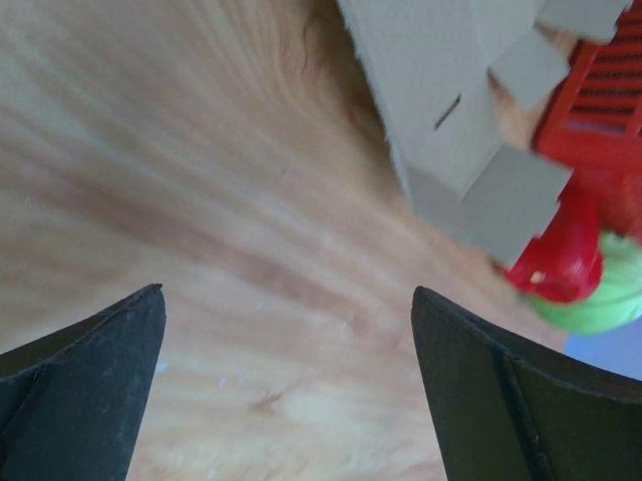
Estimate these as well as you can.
> In relation to the green ball at [612, 308], is the cardboard at [482, 187] right or left in the image?
[a] left
[b] right
[a]
> Moving forward 6 cm, would the gripper's fingertips go farther than the cardboard at [482, 187]?
[a] Yes
[b] No
[b]
> Ignoring left and right, is the green ball at [612, 308] up or down from the cardboard at [482, 187] in the picture?
[a] up
[b] down
[b]
